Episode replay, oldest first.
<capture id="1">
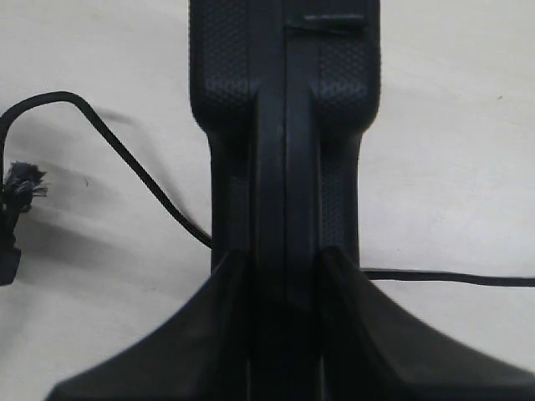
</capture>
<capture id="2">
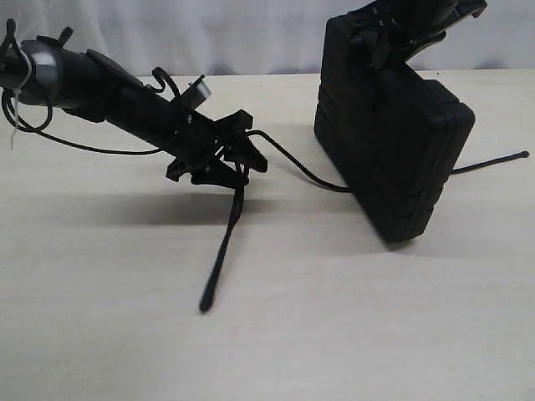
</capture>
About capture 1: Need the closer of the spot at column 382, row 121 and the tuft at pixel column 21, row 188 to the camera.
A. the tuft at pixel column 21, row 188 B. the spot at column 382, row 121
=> A.
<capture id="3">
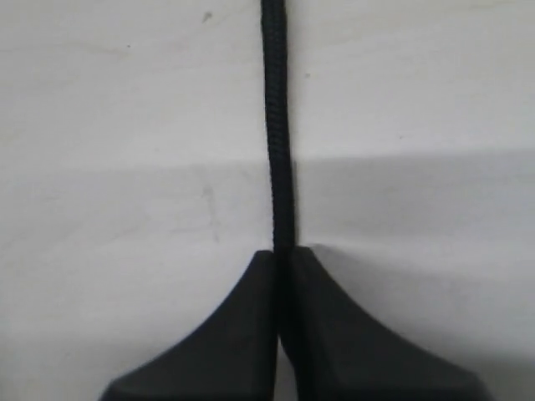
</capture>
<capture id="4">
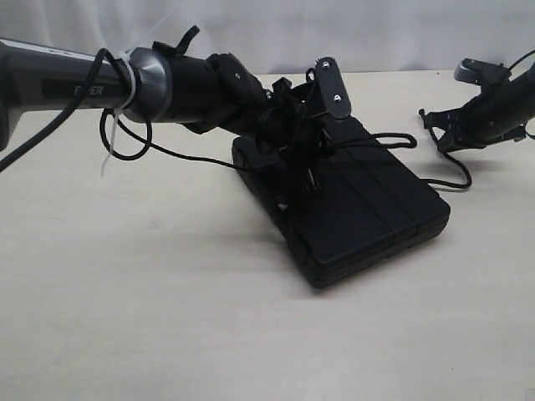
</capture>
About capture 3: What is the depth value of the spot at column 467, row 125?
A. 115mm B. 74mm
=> A.
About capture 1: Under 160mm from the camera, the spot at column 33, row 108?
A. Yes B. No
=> B.
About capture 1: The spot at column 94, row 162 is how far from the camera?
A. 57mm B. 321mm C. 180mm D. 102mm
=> B.
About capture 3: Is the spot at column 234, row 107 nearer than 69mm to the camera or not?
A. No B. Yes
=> A.
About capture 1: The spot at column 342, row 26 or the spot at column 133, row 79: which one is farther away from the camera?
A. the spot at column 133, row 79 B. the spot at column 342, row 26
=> A.
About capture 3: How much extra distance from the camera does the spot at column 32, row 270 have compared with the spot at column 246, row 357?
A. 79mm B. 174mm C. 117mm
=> A.
